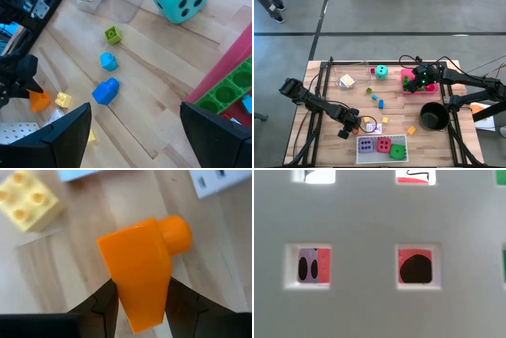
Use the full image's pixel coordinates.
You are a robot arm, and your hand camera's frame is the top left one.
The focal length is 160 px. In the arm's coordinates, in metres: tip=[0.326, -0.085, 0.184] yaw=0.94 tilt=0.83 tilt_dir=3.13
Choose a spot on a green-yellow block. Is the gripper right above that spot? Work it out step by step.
Green-yellow block: at (111, 34)
Going straight down, the gripper lands at: (191, 122)
Error right in the picture ≈ -0.151 m
Error up in the picture ≈ 0.209 m
Picture right, in the arm's axes = (cos(yaw), sin(yaw)) = (cos(0.94), sin(0.94)) = (0.590, 0.808)
Picture up, in the arm's axes = (-sin(yaw), cos(yaw)) = (-0.808, 0.590)
Move = error right × picture right + error up × picture up = -0.151 × (0.590, 0.808) + 0.209 × (-0.808, 0.590) = (-0.258, 0.001) m
Target = tip + move = (0.326, -0.085) + (-0.258, 0.001) = (0.068, -0.084) m
Distance to move = √((-0.258)² + 0.001²) = 0.258 m
Lined up (within 0.02 m)? 0.258 ≥ 0.02, so no
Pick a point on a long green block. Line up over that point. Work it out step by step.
Long green block: at (233, 78)
Going straight down, the gripper lands at: (191, 122)
Error right in the picture ≈ 0.069 m
Error up in the picture ≈ 0.059 m
Picture right, in the arm's axes = (cos(yaw), sin(yaw)) = (cos(0.94), sin(0.94)) = (0.590, 0.808)
Picture up, in the arm's axes = (-sin(yaw), cos(yaw)) = (-0.808, 0.590)
Move = error right × picture right + error up × picture up = 0.069 × (0.590, 0.808) + 0.059 × (-0.808, 0.590) = (-0.007, 0.091) m
Target = tip + move = (0.326, -0.085) + (-0.007, 0.091) = (0.319, 0.006) m
Distance to move = √((-0.007)² + 0.091²) = 0.091 m
Already lined up (within 0.02 m)? 0.091 ≥ 0.02, so no
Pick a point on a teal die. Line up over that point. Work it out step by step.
Teal die: at (180, 8)
Going straight down, the gripper lands at: (191, 122)
Error right in the picture ≈ 0.012 m (as if seen from straight overhead; perspective puts the point's pixel left of the landing spot)
Error up in the picture ≈ 0.190 m
Picture right, in the arm's axes = (cos(yaw), sin(yaw)) = (cos(0.94), sin(0.94)) = (0.590, 0.808)
Picture up, in the arm's axes = (-sin(yaw), cos(yaw)) = (-0.808, 0.590)
Move = error right × picture right + error up × picture up = 0.012 × (0.590, 0.808) + 0.190 × (-0.808, 0.590) = (-0.146, 0.122) m
Target = tip + move = (0.326, -0.085) + (-0.146, 0.122) = (0.180, 0.037) m
Distance to move = √((-0.146)² + 0.122²) = 0.190 m
Already lined up (within 0.02 m)? 0.190 ≥ 0.02, so no
